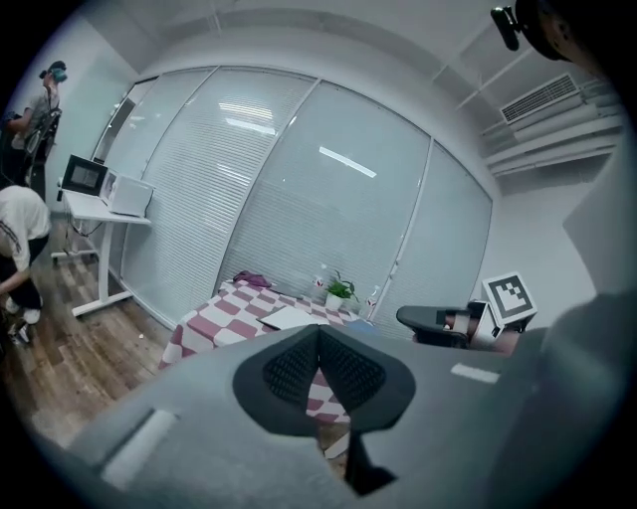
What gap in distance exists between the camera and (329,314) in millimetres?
785

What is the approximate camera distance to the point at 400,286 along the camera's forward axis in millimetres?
1017

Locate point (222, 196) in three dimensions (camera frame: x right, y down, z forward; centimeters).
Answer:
(-62.2, -37.8, 86.0)

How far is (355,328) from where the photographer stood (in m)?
0.69

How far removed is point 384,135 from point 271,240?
116.3 centimetres

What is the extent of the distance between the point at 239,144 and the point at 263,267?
2.878ft

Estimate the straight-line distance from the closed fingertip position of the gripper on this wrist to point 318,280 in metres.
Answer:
0.75

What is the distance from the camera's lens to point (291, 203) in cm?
91.5

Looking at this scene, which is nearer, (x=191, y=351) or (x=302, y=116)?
(x=191, y=351)

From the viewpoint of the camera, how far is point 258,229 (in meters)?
0.91

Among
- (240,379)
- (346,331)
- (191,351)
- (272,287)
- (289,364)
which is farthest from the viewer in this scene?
(272,287)

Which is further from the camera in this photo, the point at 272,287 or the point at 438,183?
the point at 438,183

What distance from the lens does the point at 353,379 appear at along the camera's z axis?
67mm

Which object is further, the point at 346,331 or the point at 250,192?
the point at 250,192

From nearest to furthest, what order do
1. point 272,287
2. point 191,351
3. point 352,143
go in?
point 191,351
point 272,287
point 352,143

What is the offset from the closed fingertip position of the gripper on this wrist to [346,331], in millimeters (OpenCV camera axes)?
(12, 0, -15)

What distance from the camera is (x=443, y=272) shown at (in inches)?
41.72

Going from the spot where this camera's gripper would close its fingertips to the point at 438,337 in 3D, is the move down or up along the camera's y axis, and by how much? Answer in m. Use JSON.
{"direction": "down", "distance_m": 0.063}

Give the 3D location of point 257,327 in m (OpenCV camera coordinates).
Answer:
(-0.190, 0.236, 0.432)

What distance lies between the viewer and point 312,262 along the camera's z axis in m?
0.95

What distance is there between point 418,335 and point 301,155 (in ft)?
3.56

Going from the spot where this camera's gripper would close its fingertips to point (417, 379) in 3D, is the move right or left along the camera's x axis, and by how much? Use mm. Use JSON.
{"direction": "right", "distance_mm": 31}

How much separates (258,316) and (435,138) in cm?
188.7

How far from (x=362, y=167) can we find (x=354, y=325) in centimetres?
100.4

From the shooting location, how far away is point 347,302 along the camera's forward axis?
0.97 metres

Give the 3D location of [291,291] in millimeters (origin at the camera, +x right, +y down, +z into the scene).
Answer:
(-155, 228, 873)

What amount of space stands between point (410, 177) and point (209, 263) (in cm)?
157.8
